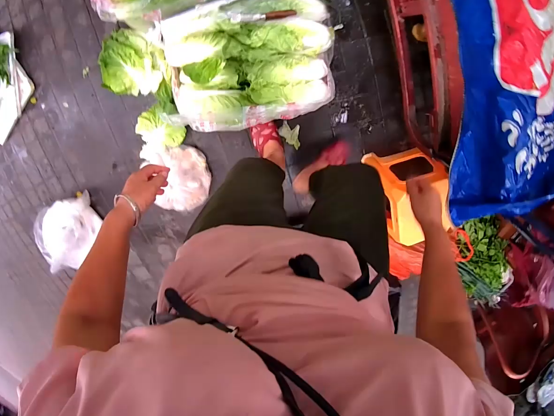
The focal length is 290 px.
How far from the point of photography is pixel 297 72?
2.572 ft

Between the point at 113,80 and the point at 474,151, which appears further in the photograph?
the point at 113,80

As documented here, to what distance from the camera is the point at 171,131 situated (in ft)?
3.252

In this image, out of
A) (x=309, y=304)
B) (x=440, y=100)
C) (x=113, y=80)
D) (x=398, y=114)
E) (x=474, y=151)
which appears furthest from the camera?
(x=398, y=114)

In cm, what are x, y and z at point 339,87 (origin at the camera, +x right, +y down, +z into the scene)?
(22.9, -42.6, 95.7)

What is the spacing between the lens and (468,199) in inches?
24.82

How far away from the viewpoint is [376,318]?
0.315 metres

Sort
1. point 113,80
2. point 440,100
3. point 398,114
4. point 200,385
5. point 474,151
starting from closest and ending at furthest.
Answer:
point 200,385
point 474,151
point 440,100
point 113,80
point 398,114

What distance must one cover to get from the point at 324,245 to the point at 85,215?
1.145 meters

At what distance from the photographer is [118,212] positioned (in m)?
0.402

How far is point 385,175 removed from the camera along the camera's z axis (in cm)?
97.2

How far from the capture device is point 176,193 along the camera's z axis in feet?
3.432

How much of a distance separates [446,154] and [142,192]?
82.4 cm

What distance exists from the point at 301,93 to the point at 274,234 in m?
0.555

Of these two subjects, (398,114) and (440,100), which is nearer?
(440,100)

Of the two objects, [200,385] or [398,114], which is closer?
[200,385]

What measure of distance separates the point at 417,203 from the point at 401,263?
2.674ft

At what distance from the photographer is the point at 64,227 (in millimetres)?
966

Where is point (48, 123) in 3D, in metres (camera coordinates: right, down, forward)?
(-0.970, -0.369, 0.917)

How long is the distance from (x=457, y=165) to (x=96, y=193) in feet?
4.404

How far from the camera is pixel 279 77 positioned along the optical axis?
78.4cm

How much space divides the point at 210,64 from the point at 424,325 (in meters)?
0.804

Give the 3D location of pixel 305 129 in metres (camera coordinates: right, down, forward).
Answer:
(0.106, -0.290, 1.039)
